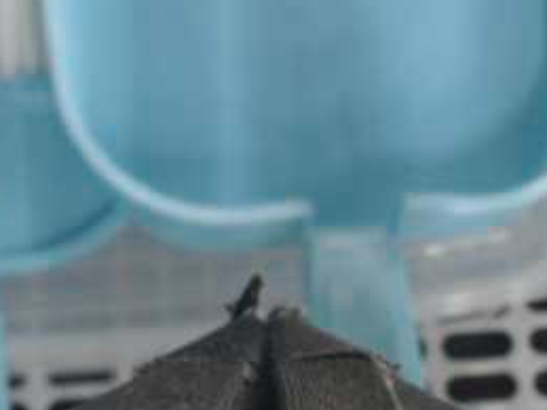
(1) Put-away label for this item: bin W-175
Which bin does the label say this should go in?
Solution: Bin W-175
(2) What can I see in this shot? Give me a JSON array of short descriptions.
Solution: ["large light blue piece with a raised curved rim", "another blue piece at the left edge", "pale grey surface with holes", "dark gripper tips"]
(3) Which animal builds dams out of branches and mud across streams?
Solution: The beaver
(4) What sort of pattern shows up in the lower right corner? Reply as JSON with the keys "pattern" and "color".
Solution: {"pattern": "rows of elongated rounded holes", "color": "dark holes in a pale grey surface"}
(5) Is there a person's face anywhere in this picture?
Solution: No, there isn't.
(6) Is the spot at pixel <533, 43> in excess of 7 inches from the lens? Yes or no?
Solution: Yes.
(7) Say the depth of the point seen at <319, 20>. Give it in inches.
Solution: 15.5 inches.
